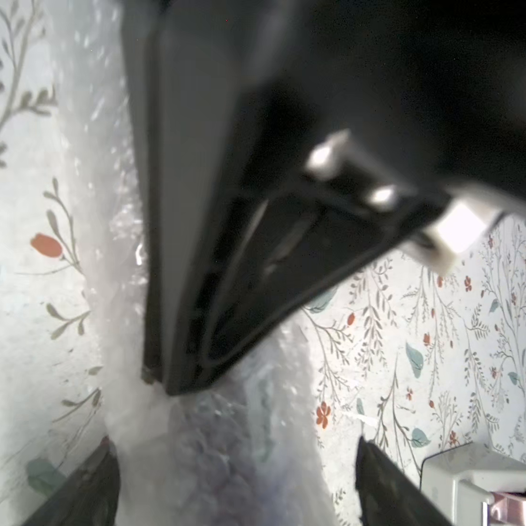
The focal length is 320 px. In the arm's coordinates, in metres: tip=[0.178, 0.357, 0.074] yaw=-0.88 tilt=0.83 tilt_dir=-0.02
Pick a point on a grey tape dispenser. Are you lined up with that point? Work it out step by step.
Grey tape dispenser: pixel (490, 487)
Spot straight below the gripper: (167, 415)
Error right in the image ≈ 0.266 m
Error up in the image ≈ -0.083 m
Image right, in the arm's axes = (cos(yaw), sin(yaw)) = (cos(-0.88), sin(-0.88)) = (0.637, -0.771)
Image up, in the arm's axes = (-sin(yaw), cos(yaw)) = (0.771, 0.637)
Move = error right × image right + error up × image up = 0.266 × (0.637, -0.771) + (-0.083) × (0.771, 0.637) = (0.105, -0.258) m
Target = tip + move = (0.178, 0.357) + (0.105, -0.258) = (0.283, 0.099) m
Distance to move = √(0.105² + (-0.258)²) = 0.279 m
Lined up (within 0.02 m)? 0.279 ≥ 0.02, so no
